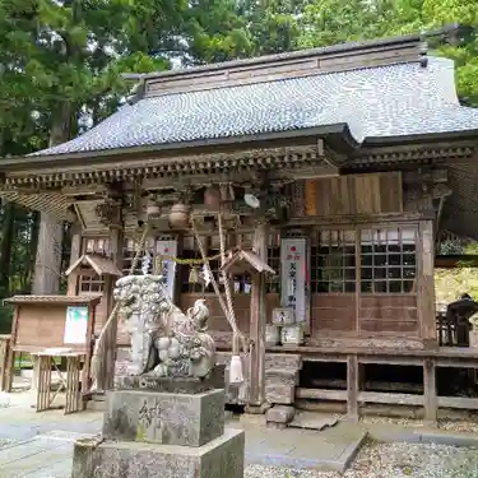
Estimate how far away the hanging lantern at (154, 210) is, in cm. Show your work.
Edge pixels: (151, 199), (151, 219)
Actual size: about 33.7 cm
Apparent size = 219 - 199 = 20 px
Focal length: about 490 px
Distance = focal length * actual size / apparent size = 490 * 33.7 / 20 = 825.6 cm
